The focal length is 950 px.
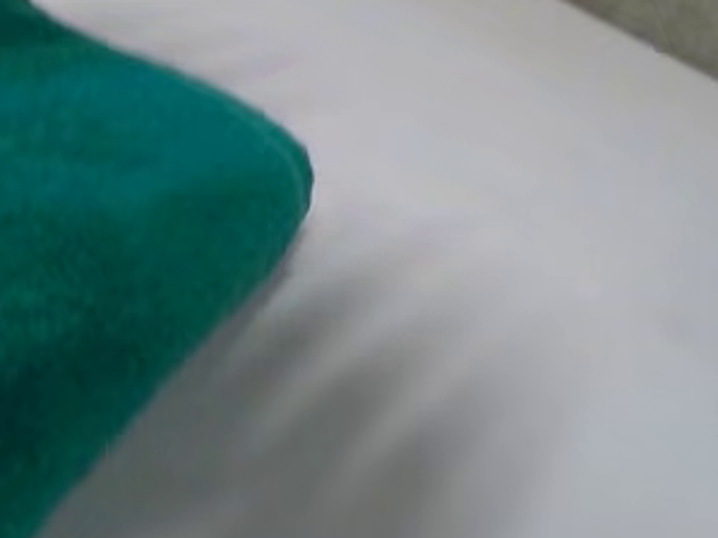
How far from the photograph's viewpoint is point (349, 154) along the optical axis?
371 mm

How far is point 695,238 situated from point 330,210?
0.179m

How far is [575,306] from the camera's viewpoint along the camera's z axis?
34.3 cm

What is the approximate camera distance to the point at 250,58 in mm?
409

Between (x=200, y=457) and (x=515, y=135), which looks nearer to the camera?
(x=200, y=457)

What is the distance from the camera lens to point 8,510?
7.49 inches

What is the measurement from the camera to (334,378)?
26.7 cm

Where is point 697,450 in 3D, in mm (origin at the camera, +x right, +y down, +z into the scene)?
(100, 53, 303)

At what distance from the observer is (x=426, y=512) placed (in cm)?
24.3

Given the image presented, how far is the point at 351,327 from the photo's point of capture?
0.942 ft

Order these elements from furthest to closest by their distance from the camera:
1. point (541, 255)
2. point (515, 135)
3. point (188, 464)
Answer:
point (515, 135), point (541, 255), point (188, 464)

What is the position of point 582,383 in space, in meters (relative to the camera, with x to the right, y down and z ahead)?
(0.068, 0.034, 0.308)

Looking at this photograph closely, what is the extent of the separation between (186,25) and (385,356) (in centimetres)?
20.6

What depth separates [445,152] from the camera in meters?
0.403

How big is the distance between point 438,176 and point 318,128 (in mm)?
52

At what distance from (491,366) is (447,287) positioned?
3.6 cm

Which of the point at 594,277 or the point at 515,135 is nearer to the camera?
the point at 594,277

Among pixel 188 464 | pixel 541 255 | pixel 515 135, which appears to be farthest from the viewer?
pixel 515 135

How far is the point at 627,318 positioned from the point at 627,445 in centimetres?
6.8

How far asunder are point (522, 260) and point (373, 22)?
7.86 inches

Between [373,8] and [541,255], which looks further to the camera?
[373,8]

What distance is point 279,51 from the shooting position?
0.426 metres

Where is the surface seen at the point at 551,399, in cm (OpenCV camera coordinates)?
(5.6, 3.8, 29.6)
